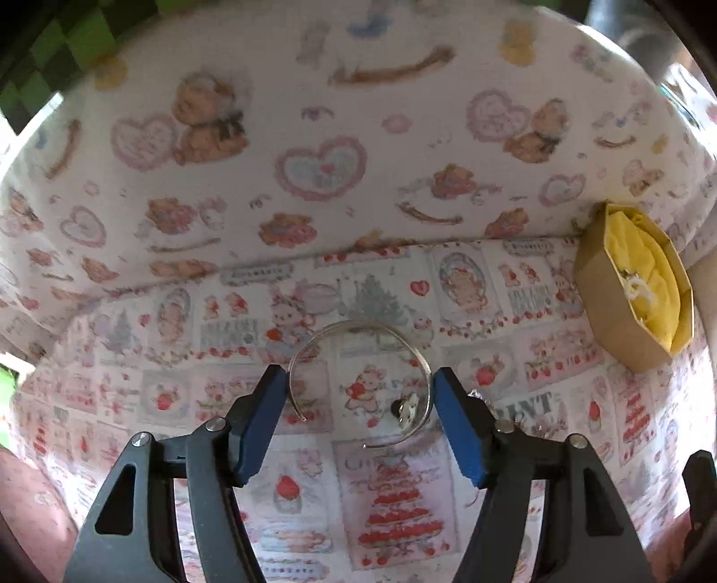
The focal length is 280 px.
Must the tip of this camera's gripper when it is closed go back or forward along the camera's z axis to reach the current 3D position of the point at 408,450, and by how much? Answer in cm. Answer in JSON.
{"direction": "back", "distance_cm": 1.8}

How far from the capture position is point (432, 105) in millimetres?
77

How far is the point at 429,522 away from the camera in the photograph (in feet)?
0.314

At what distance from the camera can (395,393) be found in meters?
0.124

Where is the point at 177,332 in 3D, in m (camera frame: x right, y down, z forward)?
(-0.105, 0.020, 0.137)

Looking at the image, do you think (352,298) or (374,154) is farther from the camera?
(352,298)

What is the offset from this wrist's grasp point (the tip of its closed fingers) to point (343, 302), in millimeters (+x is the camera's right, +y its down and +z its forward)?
(-7, -33, 13)

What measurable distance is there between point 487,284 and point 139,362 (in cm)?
21.7

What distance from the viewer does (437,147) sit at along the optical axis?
0.095 m

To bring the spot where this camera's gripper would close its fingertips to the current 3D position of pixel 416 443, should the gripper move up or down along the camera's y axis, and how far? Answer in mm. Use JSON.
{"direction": "down", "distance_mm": 32}

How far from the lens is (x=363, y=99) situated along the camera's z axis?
7.4 cm

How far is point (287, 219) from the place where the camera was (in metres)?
0.124

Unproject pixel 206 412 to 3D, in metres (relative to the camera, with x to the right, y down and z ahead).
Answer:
(-0.077, 0.058, 0.117)

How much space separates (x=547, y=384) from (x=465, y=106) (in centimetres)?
14.1

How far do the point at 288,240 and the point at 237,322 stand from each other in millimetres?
52

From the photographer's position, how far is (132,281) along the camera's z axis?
0.137 metres

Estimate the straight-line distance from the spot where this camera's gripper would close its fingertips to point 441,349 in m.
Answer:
0.044

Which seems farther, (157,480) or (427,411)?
(427,411)

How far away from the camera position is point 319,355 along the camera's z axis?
0.133 meters

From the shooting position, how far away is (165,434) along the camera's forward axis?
0.110m

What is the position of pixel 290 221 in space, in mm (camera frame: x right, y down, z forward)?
(-32, -37, 126)

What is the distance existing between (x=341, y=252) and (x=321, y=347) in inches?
2.19

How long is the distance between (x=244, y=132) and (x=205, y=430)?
98mm

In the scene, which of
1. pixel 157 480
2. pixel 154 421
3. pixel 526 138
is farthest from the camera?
pixel 154 421

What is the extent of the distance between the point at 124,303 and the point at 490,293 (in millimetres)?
245

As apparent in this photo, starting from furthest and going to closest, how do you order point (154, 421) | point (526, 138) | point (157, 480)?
point (154, 421) → point (526, 138) → point (157, 480)
